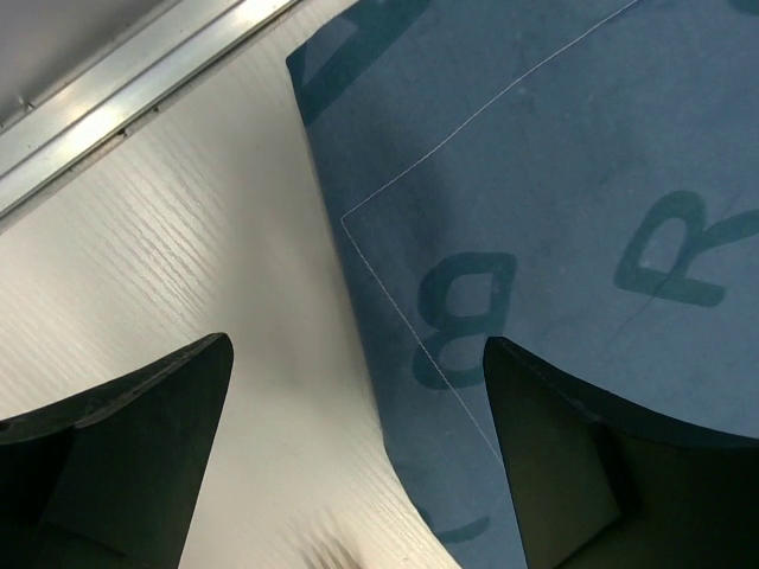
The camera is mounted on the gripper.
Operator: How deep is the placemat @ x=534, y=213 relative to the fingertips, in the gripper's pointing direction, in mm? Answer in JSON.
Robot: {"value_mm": 52}
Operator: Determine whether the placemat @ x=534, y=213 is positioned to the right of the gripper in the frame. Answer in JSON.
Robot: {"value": true}
